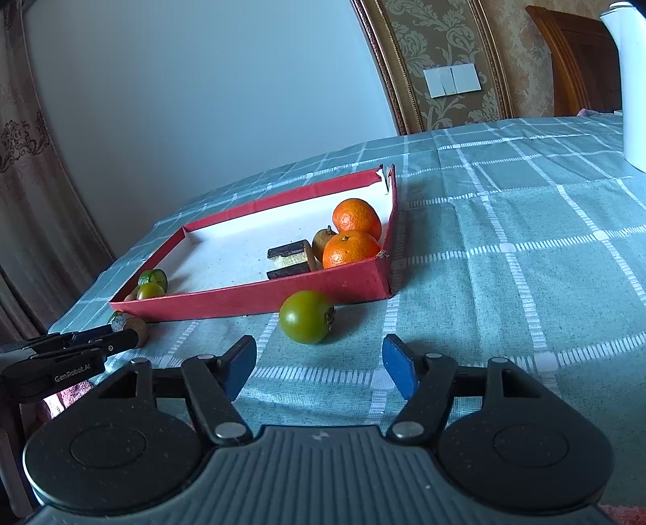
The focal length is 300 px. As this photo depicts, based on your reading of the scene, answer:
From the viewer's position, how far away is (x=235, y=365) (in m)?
0.105

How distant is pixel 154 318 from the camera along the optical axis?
0.910 feet

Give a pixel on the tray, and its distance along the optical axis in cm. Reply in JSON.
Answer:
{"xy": [259, 301], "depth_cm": 22.6}

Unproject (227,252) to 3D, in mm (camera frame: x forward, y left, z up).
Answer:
(362, 114, 22)

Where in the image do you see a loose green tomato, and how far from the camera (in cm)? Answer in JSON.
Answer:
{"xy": [306, 317], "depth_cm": 17.7}

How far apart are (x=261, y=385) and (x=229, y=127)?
0.901 m

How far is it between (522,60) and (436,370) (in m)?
1.142

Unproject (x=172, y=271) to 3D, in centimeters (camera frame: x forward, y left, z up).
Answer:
(38.2, 20.3, -0.2)

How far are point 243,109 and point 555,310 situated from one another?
0.946 meters

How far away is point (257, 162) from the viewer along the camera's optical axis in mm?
919

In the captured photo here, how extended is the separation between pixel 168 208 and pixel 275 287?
0.984 metres

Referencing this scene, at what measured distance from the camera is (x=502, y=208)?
0.800 feet

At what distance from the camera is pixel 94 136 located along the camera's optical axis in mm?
838

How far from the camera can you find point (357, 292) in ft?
0.663

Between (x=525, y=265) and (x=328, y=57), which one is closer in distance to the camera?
(x=525, y=265)

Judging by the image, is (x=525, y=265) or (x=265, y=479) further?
(x=525, y=265)

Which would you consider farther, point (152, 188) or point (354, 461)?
point (152, 188)

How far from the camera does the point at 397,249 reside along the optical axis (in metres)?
0.247

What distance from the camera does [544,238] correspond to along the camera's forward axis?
0.189 metres
